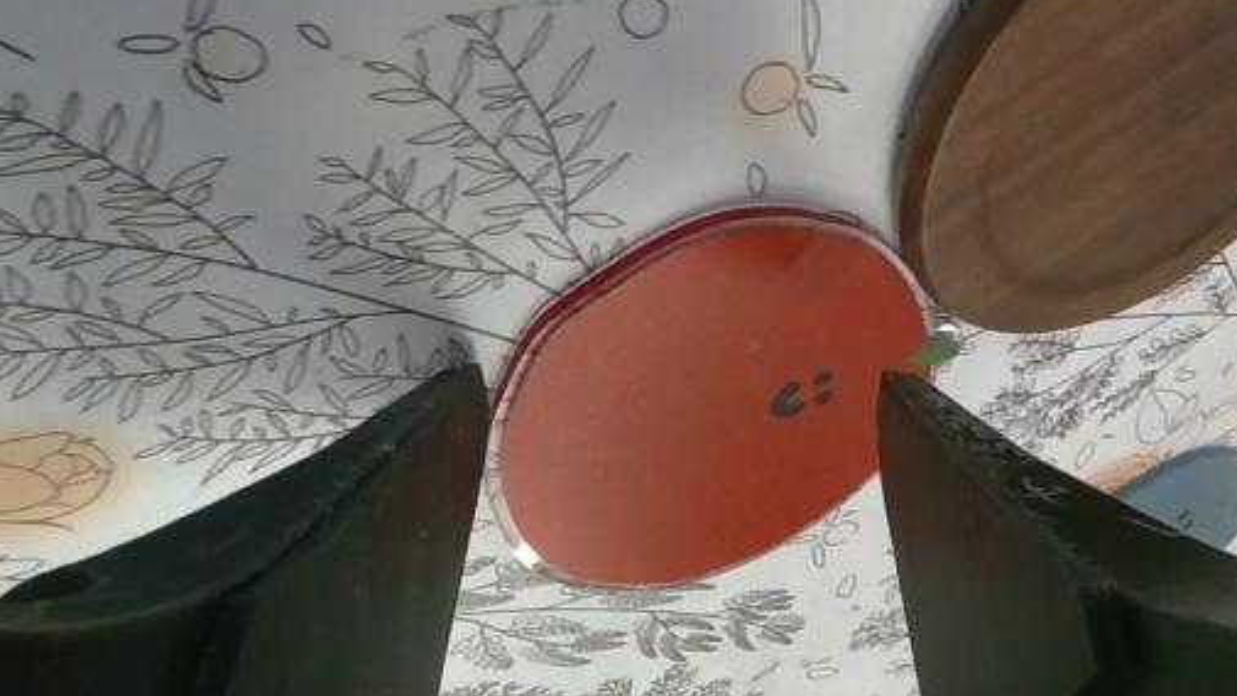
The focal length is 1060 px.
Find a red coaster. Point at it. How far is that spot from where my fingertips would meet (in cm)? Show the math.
Where the fingertips would meet: pixel (675, 392), depth: about 14.9 cm
Red coaster: pixel (689, 388), depth: about 16.2 cm
Forward = object depth - fingertip depth = 16.2 - 14.9 = 1.3 cm
Right of the fingertips: about 0.2 cm
Down from the fingertips: about 0.1 cm
Straight-line distance = sqrt(forward^2 + right^2 + down^2) = sqrt(1.3^2 + 0.2^2 + 0.1^2) = 1.3 cm
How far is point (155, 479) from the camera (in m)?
0.138
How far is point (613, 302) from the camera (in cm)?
14.7
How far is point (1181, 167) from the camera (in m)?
0.174
